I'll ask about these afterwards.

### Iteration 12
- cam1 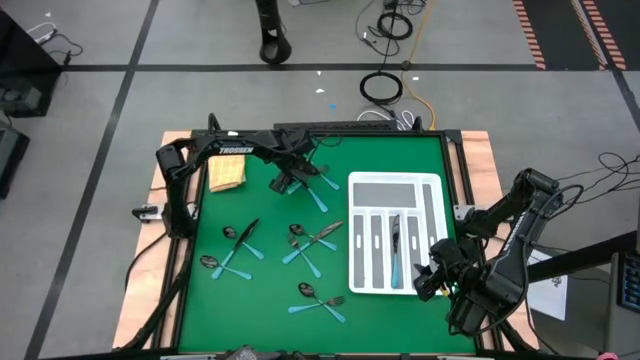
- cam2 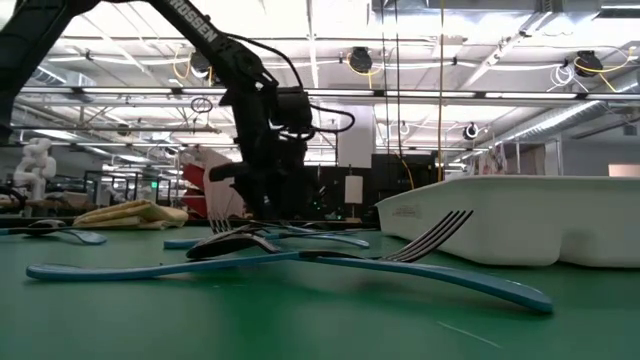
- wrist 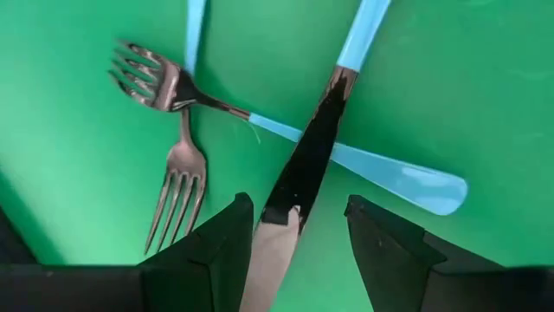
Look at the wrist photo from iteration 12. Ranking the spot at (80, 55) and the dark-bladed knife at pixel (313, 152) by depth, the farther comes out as the spot at (80, 55).

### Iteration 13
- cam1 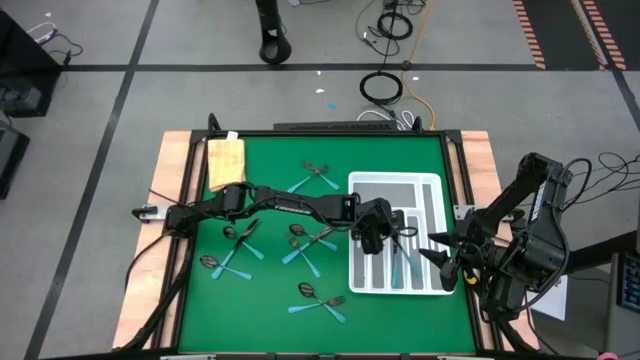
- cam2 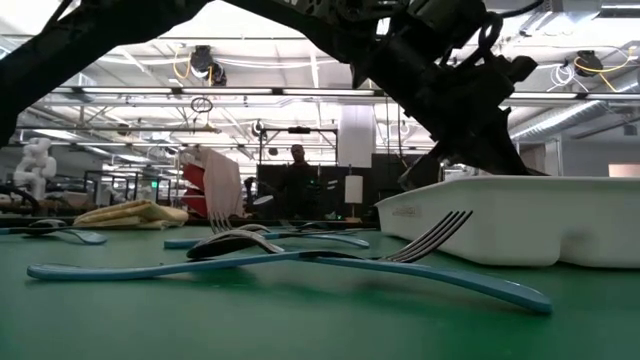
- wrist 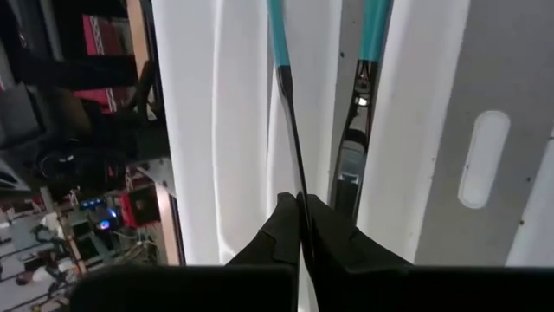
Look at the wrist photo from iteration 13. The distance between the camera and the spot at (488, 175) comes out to 10.8 cm.
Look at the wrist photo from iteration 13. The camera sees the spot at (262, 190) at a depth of 22.3 cm.
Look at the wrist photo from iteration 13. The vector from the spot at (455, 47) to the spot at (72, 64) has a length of 70.2 cm.
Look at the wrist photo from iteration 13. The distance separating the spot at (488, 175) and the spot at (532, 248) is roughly 2.9 cm.
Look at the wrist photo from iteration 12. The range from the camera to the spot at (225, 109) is 12.2 cm.
